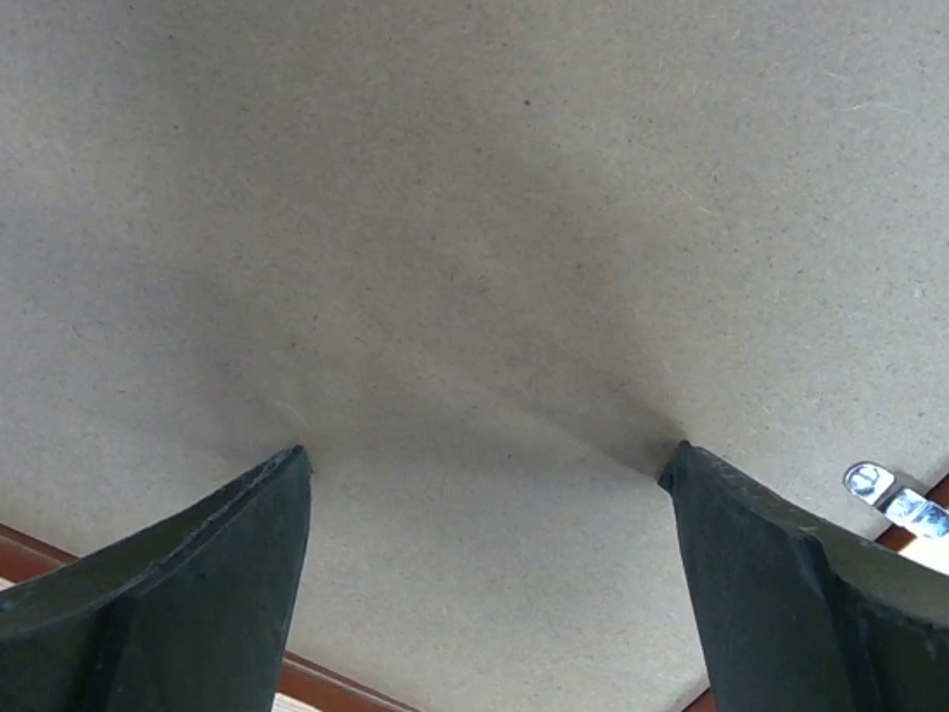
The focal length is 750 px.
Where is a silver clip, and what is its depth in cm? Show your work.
Pixel: (870, 479)
Opposite edges: (851, 469), (947, 533)
Apparent span = √((947 - 851)² + (533 - 469)²) = 115 px
Real span ≈ 2.5 cm
Distance = focal length · real span / apparent span = 750 · 2.5 / 115 = 16.3 cm
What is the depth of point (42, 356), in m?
0.139
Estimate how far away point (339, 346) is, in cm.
13.9
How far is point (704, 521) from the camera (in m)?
0.132
